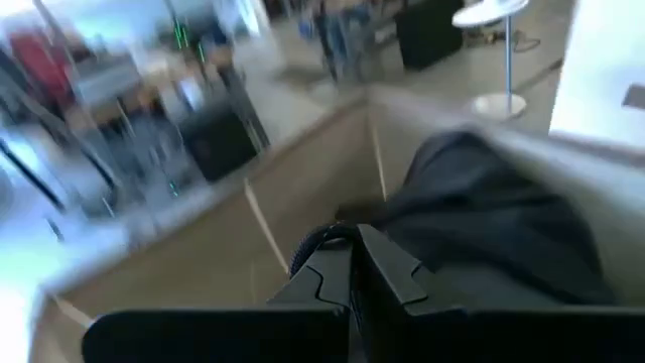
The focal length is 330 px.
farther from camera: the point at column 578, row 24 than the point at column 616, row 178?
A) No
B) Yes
B)
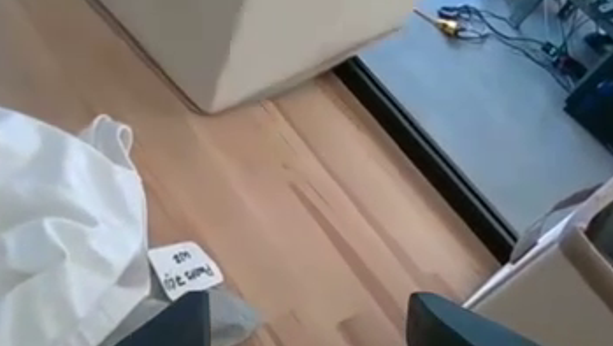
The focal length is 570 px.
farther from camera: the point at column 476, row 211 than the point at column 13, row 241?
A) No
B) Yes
B)
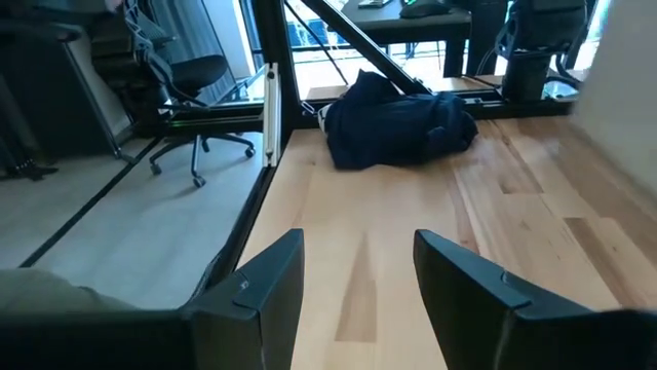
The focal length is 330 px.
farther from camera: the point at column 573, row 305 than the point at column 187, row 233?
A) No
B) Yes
A)
